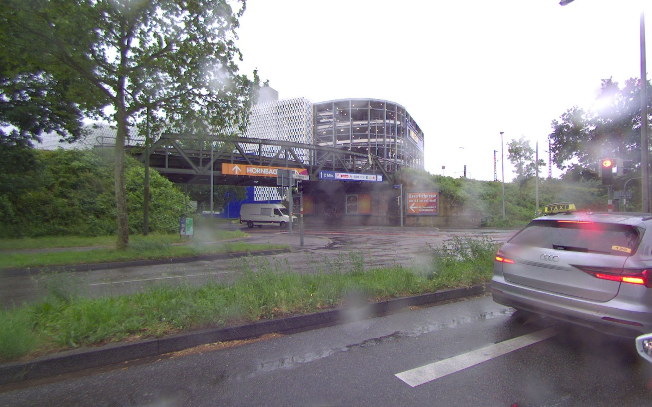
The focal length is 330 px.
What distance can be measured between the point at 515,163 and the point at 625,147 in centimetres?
2103

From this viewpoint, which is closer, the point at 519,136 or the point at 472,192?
the point at 472,192

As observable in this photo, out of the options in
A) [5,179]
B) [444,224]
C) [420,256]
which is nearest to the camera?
[420,256]

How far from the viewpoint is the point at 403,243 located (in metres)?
16.2

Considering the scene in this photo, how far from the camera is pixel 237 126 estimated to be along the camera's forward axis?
15296 millimetres

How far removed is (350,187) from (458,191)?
13848mm

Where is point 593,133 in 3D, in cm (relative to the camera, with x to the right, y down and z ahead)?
(4268, -1120, 5389)

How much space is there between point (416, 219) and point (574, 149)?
3268 cm

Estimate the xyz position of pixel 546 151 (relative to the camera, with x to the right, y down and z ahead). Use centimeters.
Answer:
(3958, -957, 6059)

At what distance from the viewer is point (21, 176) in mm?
18352

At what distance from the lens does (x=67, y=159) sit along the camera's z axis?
24.5 metres

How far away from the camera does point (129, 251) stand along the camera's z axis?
35.6 feet

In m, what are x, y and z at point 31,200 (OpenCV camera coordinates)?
(-17.87, -0.32, 20.13)

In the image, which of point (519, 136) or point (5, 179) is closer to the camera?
point (5, 179)

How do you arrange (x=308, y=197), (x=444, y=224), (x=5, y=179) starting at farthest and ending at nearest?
(x=308, y=197)
(x=444, y=224)
(x=5, y=179)

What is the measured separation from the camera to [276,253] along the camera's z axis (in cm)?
1263

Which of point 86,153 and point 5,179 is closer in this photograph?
point 5,179

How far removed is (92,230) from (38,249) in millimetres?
8128

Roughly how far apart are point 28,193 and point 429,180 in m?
36.6

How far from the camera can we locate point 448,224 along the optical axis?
39304 millimetres

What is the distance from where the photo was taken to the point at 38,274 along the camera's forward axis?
8.86 metres

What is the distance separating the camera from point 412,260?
635 centimetres

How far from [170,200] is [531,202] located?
43.4 meters
